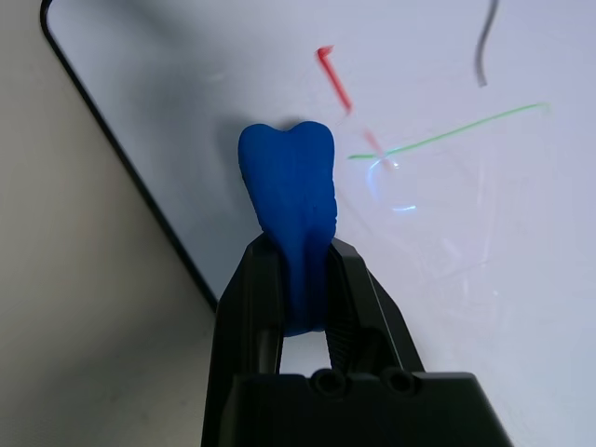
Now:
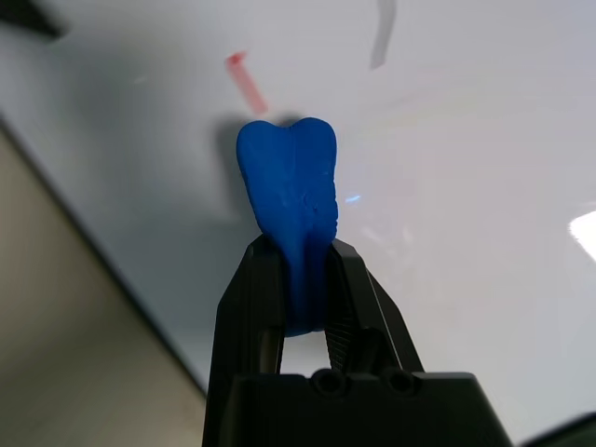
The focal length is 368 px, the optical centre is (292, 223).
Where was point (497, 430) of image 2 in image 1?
on the gripper
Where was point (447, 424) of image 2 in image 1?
on the gripper
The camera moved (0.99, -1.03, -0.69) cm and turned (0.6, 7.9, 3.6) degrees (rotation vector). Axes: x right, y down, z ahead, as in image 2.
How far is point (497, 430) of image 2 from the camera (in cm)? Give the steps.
In image 1: it moves with the camera, so can't triangulate
Estimated depth: about 6.0 cm
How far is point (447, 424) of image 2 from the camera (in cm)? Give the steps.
In image 1: it moves with the camera, so can't triangulate
Estimated depth: about 6.0 cm
